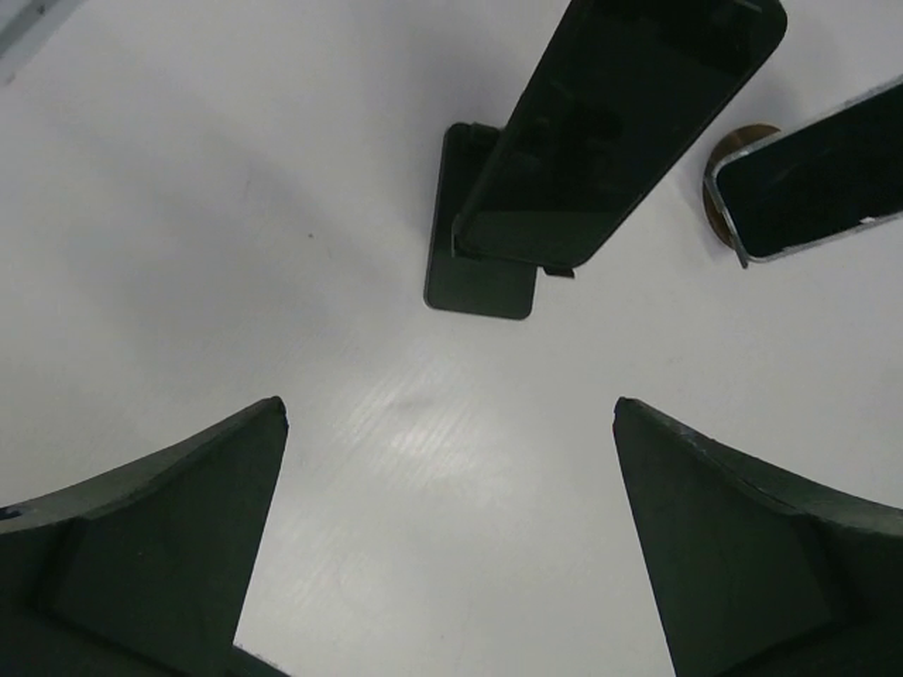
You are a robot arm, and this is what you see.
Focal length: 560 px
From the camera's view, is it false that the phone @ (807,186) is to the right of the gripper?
No.
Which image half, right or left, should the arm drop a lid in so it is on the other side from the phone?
Left.
